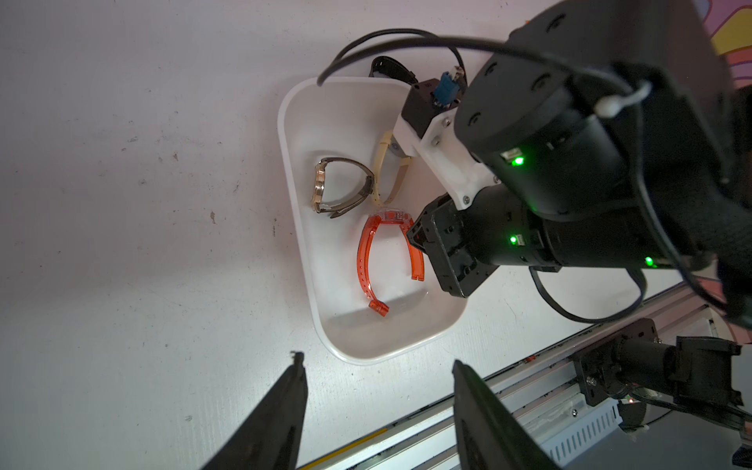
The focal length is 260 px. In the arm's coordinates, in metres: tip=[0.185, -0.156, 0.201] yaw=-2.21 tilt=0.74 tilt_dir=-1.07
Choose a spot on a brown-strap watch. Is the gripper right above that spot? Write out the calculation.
Brown-strap watch: at (342, 187)
Where the gripper would land: (312, 319)
Gap right in the image ≈ 0.027 m
Gap up in the image ≈ 0.133 m
Image right, in the arm's axes = (cos(yaw), sin(yaw)) = (cos(-2.21), sin(-2.21)) = (-0.597, -0.803)
Image up, in the arm's axes = (-sin(yaw), cos(yaw)) = (0.803, -0.597)
Move = gap right × image right + gap up × image up = 0.027 × (-0.597, -0.803) + 0.133 × (0.803, -0.597) = (0.091, -0.101) m
Target = tip + move = (0.185, -0.156) + (0.091, -0.101) = (0.276, -0.257) m
Distance to move = √(0.091² + (-0.101)²) = 0.136 m
Lined up (within 0.02 m)? 0.136 ≥ 0.02, so no
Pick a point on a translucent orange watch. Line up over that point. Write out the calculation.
Translucent orange watch: at (363, 259)
Where the gripper would land: (312, 319)
Gap right in the image ≈ 0.048 m
Gap up in the image ≈ 0.057 m
Image right, in the arm's axes = (cos(yaw), sin(yaw)) = (cos(-2.21), sin(-2.21)) = (-0.597, -0.803)
Image up, in the arm's axes = (-sin(yaw), cos(yaw)) = (0.803, -0.597)
Move = gap right × image right + gap up × image up = 0.048 × (-0.597, -0.803) + 0.057 × (0.803, -0.597) = (0.017, -0.073) m
Target = tip + move = (0.185, -0.156) + (0.017, -0.073) = (0.202, -0.229) m
Distance to move = √(0.017² + (-0.073)²) = 0.075 m
Already lined up (within 0.02 m)? 0.075 ≥ 0.02, so no
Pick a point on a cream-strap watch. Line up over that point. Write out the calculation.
Cream-strap watch: at (388, 171)
Where the gripper would land: (312, 319)
Gap right in the image ≈ 0.083 m
Gap up in the image ≈ 0.159 m
Image right, in the arm's axes = (cos(yaw), sin(yaw)) = (cos(-2.21), sin(-2.21)) = (-0.597, -0.803)
Image up, in the arm's axes = (-sin(yaw), cos(yaw)) = (0.803, -0.597)
Move = gap right × image right + gap up × image up = 0.083 × (-0.597, -0.803) + 0.159 × (0.803, -0.597) = (0.078, -0.162) m
Target = tip + move = (0.185, -0.156) + (0.078, -0.162) = (0.263, -0.318) m
Distance to move = √(0.078² + (-0.162)²) = 0.180 m
Already lined up (within 0.02 m)? 0.180 ≥ 0.02, so no
